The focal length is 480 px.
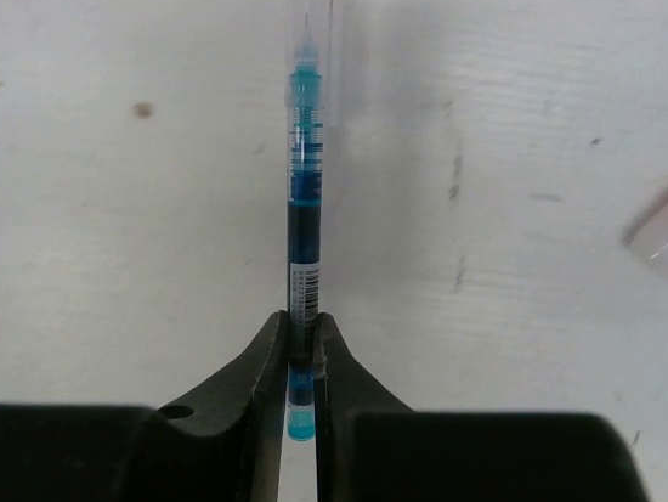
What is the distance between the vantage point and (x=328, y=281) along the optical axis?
18.8 cm

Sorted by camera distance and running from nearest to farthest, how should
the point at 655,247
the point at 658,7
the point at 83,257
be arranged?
the point at 658,7 → the point at 655,247 → the point at 83,257

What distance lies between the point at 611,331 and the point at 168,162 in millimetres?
181

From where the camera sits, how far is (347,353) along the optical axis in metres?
0.108

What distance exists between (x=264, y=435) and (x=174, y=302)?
0.395 feet

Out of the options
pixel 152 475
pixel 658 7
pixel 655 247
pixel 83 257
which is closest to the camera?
pixel 152 475

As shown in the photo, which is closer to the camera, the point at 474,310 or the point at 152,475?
the point at 152,475

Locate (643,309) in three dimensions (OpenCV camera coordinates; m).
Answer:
(0.116, 0.022, 0.178)

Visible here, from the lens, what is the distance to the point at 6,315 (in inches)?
8.24

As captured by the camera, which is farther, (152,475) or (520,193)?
(520,193)

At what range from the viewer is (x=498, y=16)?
0.507 feet

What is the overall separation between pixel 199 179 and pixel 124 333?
0.261ft

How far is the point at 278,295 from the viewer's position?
19.2 centimetres

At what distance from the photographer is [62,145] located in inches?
7.17

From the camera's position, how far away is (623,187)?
0.545 feet

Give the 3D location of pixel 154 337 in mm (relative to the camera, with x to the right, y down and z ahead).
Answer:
(-78, 38, 204)

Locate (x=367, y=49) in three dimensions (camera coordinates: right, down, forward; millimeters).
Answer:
(11, -67, 161)

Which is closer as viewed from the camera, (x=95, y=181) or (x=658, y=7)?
(x=658, y=7)

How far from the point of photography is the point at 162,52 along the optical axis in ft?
0.551

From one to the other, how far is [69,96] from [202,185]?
0.191 feet

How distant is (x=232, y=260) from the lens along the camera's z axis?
189 mm

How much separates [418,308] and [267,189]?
74 mm

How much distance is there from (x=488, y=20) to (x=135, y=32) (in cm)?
11.9
